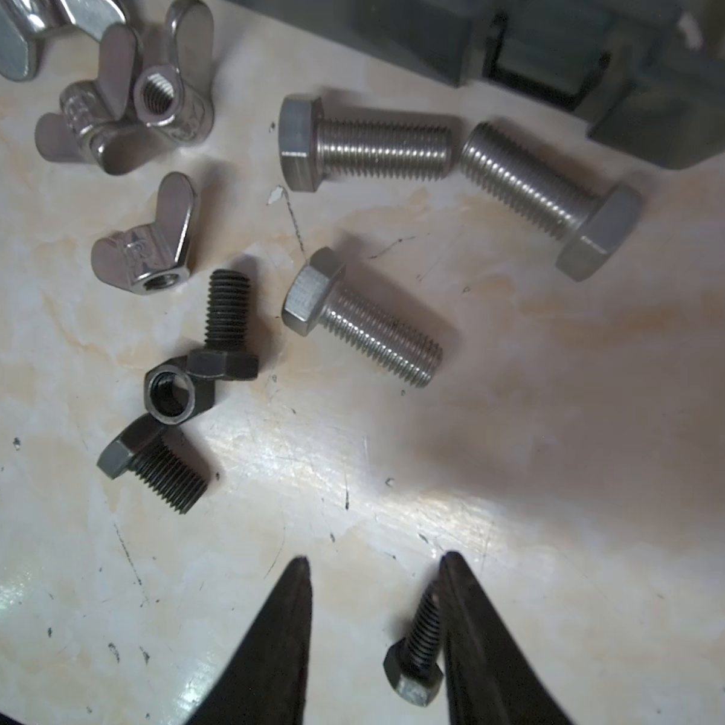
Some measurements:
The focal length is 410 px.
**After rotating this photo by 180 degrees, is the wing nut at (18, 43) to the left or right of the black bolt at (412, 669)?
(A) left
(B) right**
B

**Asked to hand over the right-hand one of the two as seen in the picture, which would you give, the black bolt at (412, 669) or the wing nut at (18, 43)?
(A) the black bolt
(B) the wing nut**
A

